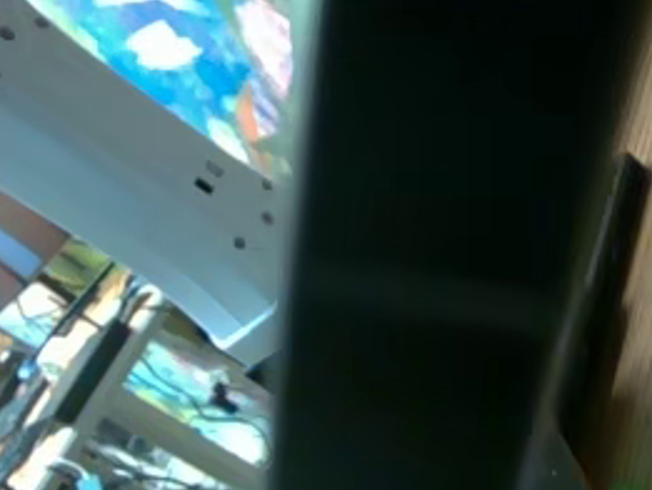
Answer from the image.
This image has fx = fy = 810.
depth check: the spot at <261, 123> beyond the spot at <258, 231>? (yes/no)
yes

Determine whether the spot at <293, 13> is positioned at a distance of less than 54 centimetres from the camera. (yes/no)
no

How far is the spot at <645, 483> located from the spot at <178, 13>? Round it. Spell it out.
one hundred nine centimetres

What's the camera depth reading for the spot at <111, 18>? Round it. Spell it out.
one hundred thirty-seven centimetres

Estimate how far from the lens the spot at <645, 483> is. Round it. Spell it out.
thirty-six centimetres

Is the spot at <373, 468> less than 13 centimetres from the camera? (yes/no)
yes

